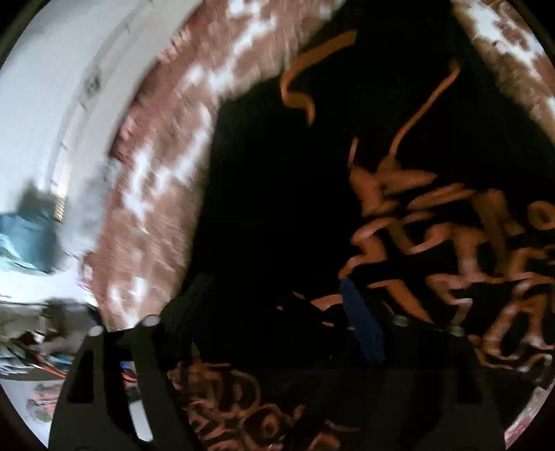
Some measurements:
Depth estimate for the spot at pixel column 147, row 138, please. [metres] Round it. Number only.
0.44
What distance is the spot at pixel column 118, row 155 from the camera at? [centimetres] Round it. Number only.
52
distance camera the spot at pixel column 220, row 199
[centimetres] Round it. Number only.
27
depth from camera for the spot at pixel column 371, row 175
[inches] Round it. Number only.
7
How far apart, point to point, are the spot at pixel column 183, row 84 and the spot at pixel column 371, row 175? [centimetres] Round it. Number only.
49
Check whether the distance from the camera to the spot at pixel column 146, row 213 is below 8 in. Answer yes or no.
no
